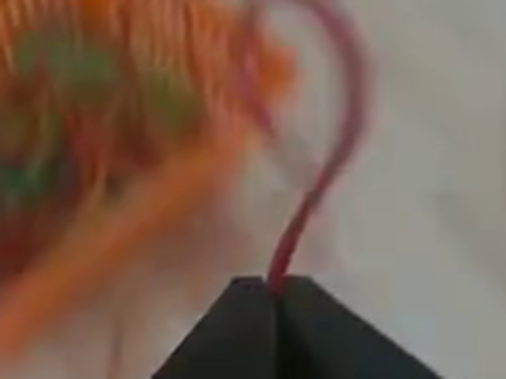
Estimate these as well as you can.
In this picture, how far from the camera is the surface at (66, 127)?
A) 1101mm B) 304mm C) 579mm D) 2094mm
B) 304mm
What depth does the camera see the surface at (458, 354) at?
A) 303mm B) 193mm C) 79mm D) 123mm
A) 303mm
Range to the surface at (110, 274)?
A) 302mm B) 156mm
A) 302mm
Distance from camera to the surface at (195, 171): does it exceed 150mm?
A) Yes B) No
A) Yes
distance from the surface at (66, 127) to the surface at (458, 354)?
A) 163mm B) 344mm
A) 163mm
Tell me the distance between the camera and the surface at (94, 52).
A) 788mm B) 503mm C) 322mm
C) 322mm
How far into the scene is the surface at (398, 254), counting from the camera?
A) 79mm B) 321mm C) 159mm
B) 321mm
